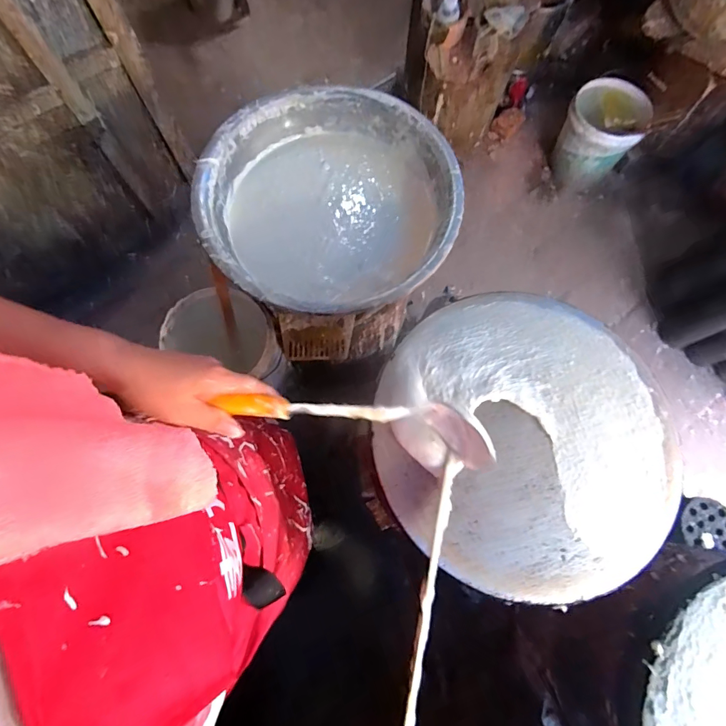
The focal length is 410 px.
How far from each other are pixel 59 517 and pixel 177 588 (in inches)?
3.96

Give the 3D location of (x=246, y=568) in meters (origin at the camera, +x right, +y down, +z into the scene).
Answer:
(-0.110, 0.195, 0.392)

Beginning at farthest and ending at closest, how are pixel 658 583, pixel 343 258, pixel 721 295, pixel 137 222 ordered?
pixel 137 222
pixel 721 295
pixel 343 258
pixel 658 583

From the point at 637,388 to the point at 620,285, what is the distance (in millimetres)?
1196

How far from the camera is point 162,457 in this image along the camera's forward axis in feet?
0.754

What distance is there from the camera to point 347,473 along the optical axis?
1218mm

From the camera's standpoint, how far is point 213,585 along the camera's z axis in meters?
0.271

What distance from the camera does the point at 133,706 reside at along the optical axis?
19.6 centimetres

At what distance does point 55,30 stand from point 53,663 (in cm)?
132.1

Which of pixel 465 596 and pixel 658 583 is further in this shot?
pixel 465 596

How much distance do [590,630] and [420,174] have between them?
86.0 centimetres

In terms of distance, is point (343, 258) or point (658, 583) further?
point (343, 258)

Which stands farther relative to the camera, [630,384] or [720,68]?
[720,68]

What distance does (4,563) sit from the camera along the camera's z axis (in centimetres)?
16.6

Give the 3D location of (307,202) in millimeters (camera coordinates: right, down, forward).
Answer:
(-119, -344, 889)

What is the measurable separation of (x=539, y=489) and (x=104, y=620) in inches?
17.15

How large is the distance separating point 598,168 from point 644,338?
0.646 metres

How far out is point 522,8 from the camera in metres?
1.274

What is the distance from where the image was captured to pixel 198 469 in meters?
0.247

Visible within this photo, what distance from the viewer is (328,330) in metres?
0.880

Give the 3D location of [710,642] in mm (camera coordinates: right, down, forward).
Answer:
(367, 295, 436)

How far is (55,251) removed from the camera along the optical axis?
127.6 centimetres

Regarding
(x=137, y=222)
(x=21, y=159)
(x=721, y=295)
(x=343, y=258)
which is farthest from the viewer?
(x=137, y=222)
